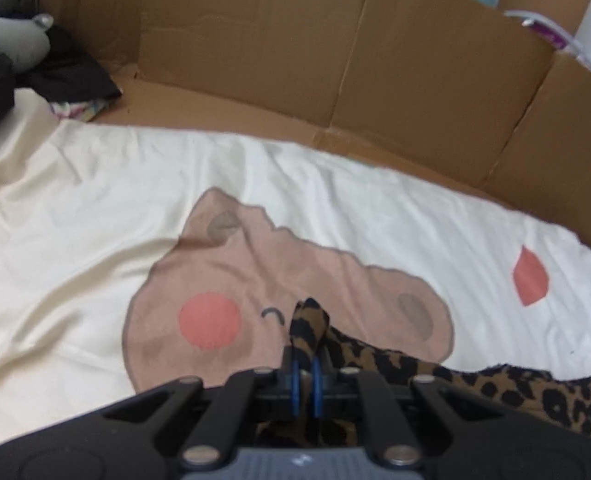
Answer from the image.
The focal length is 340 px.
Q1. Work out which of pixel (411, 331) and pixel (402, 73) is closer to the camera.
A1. pixel (411, 331)

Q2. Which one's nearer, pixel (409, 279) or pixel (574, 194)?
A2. pixel (409, 279)

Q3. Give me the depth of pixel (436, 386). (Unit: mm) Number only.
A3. 83

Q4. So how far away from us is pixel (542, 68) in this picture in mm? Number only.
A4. 258

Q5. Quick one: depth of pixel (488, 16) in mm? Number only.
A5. 253

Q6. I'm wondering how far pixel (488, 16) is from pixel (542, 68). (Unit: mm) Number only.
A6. 80

